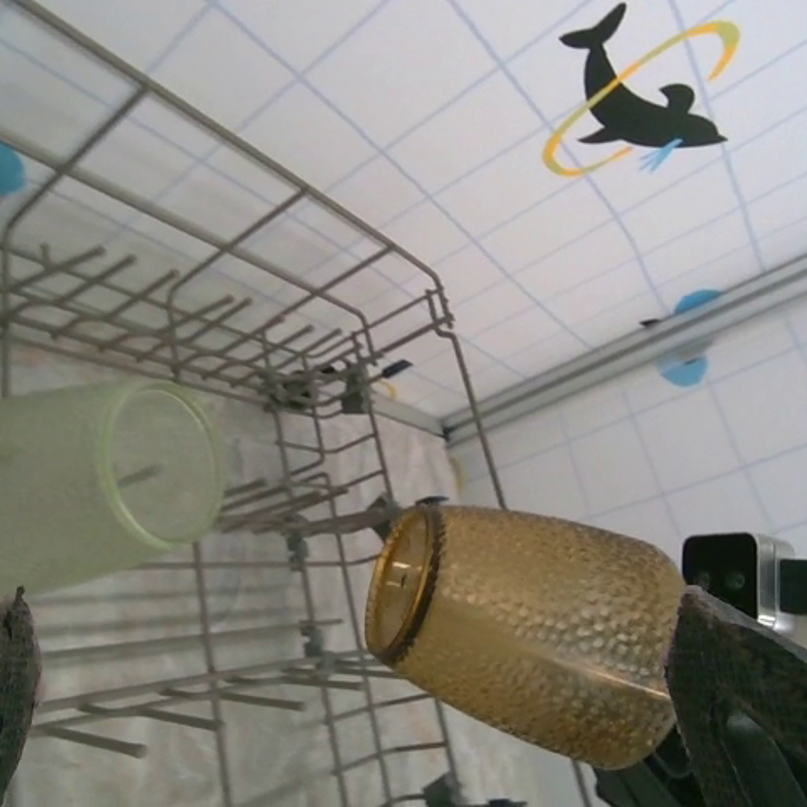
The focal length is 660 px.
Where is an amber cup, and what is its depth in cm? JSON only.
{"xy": [533, 622], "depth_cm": 17.7}
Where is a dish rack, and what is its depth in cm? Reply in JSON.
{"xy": [222, 315], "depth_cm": 49.1}
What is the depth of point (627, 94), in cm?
41.4
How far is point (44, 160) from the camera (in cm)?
33.1
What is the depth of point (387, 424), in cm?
69.1
